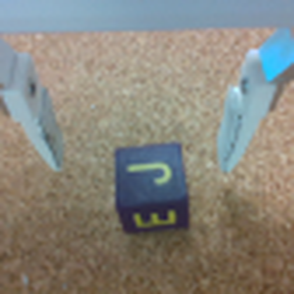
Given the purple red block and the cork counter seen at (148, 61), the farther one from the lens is the cork counter.
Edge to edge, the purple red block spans 4 cm.
